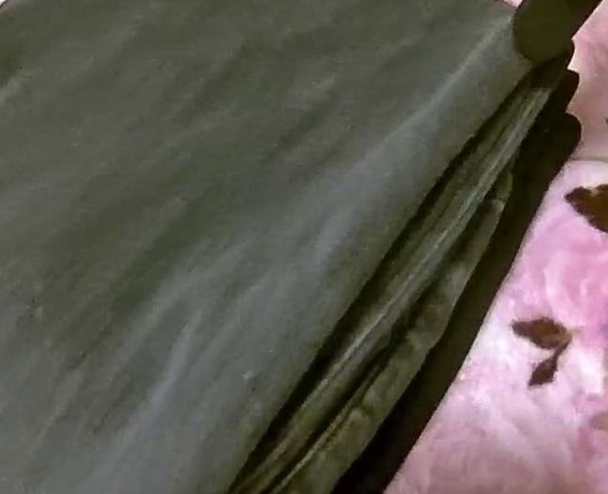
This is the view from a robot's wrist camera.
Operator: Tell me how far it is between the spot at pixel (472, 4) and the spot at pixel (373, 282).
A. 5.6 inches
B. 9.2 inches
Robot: A
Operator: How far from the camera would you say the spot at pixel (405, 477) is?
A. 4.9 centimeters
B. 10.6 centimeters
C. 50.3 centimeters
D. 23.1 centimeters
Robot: D
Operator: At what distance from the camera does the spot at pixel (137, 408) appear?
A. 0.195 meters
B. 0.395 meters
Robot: A
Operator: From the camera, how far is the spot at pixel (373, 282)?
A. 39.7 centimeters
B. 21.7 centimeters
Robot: B
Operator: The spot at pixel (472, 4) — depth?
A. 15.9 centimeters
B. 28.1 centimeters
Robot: B
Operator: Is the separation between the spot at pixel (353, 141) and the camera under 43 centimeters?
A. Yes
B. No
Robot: A
